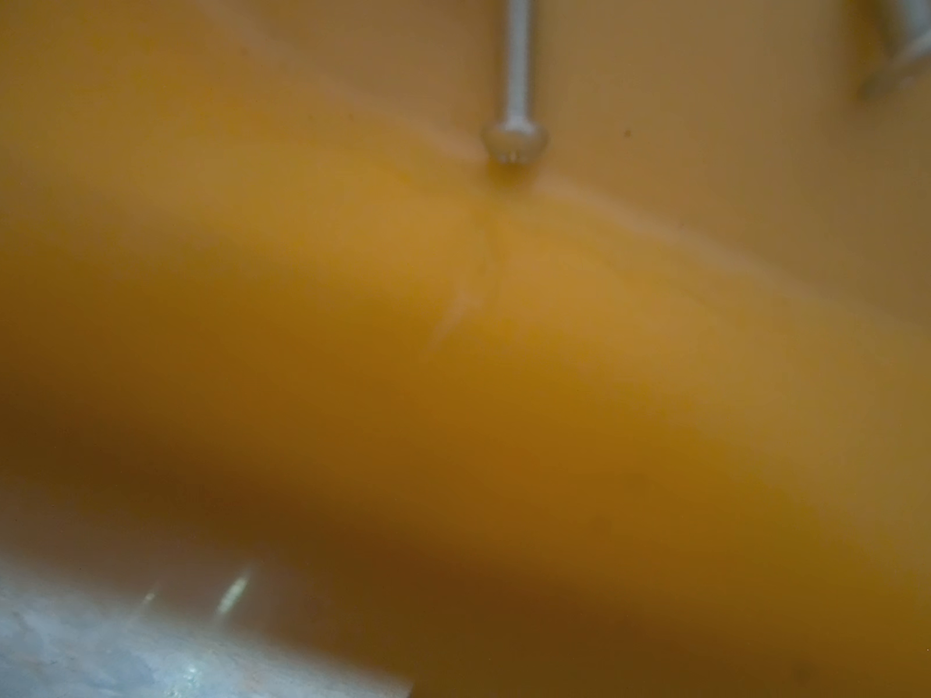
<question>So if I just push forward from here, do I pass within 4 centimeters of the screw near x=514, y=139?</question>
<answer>Nope</answer>
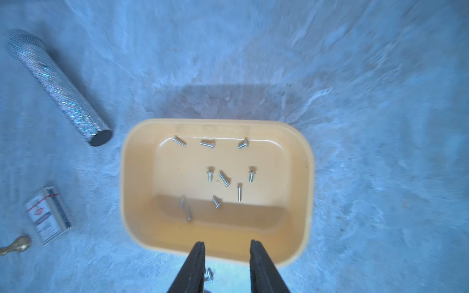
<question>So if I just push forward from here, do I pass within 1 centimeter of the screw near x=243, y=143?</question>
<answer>Nope</answer>
